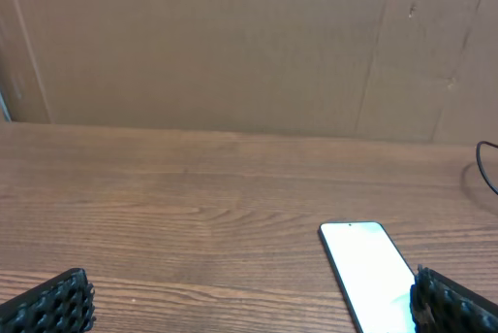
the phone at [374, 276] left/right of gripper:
right
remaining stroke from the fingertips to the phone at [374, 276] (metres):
0.159
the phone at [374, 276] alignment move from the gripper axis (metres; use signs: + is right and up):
0.127, -0.148
